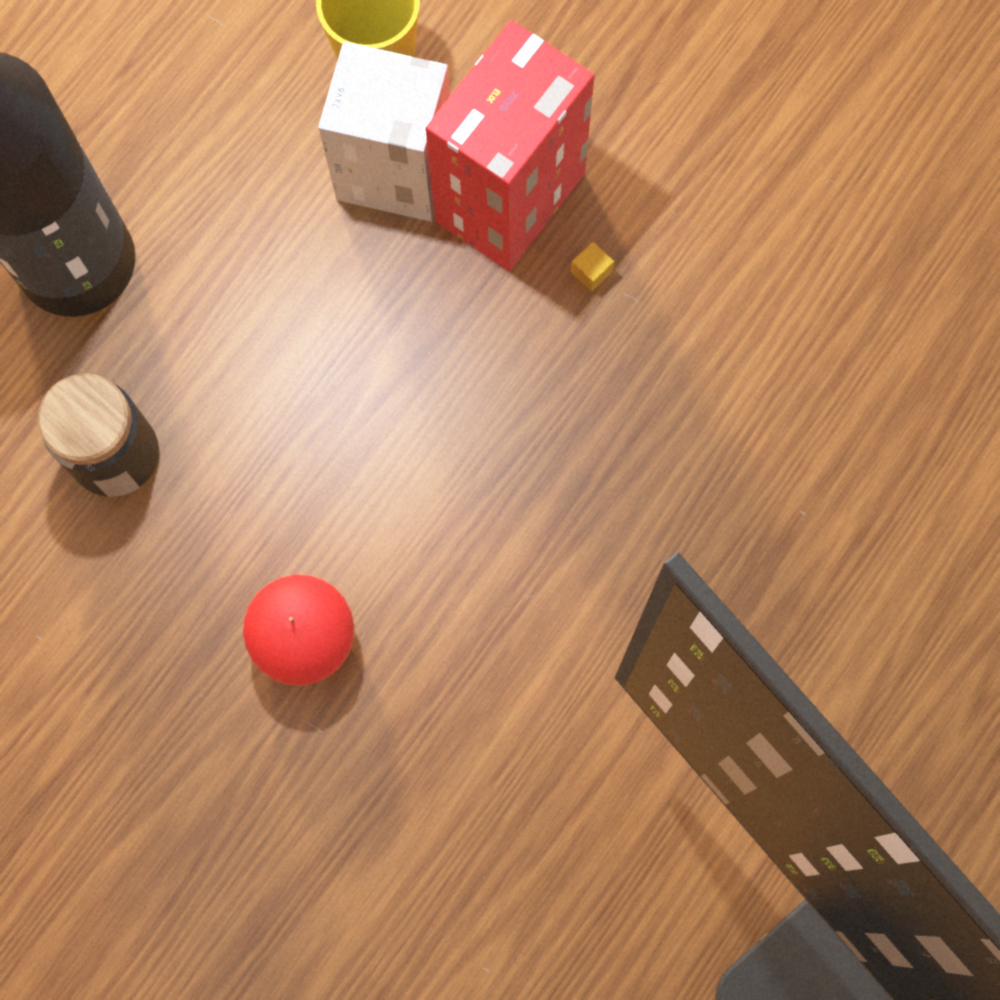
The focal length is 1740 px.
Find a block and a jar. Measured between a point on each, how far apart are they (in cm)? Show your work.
Block: at (592, 266), depth ≈ 124.2 cm
Jar: at (98, 435), depth ≈ 113.6 cm
Difference across the image ≈ 35.1 cm
Depth difference = 124.2 − 113.6 = 10.6 cm
Total distance = √(difference across the image² + depth difference²) = √(35.1² + 10.6²) = 36.7 cm
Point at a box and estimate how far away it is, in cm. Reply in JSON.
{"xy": [510, 144], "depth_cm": 111.7}
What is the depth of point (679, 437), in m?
1.235
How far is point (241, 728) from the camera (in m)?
1.189
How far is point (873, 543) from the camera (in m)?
1.216
